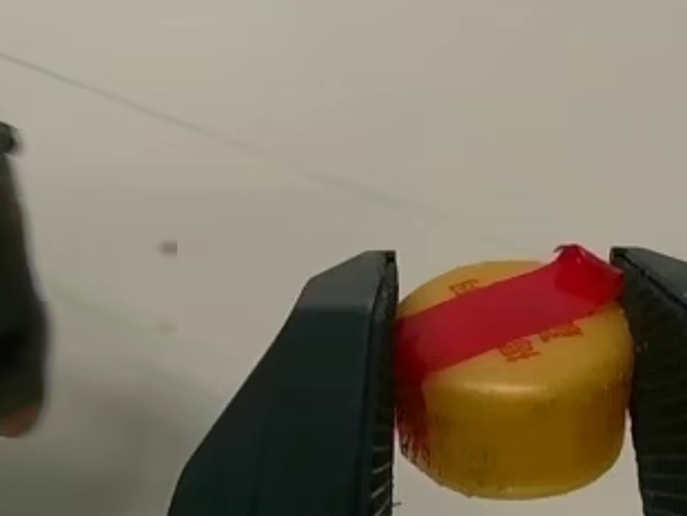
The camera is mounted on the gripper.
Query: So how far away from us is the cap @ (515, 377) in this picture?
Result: Approximately 8.2 centimeters
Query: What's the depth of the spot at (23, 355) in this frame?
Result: Approximately 21.2 centimeters
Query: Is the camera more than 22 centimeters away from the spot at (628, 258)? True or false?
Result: False
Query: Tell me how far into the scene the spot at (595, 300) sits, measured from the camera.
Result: Approximately 9.1 centimeters
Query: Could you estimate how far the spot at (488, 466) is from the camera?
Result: Approximately 8.4 centimeters
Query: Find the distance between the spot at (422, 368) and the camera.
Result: Approximately 8.5 centimeters
